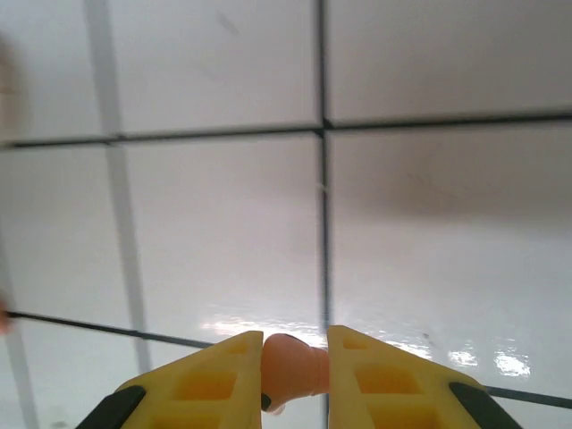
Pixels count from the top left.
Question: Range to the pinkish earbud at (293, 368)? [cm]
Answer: 9.4 cm

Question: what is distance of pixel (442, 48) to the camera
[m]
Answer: 0.115 m

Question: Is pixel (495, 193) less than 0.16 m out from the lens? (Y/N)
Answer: Y

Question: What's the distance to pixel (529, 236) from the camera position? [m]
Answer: 0.119 m

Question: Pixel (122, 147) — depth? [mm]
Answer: 163 mm

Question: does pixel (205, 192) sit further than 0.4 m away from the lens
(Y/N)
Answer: N

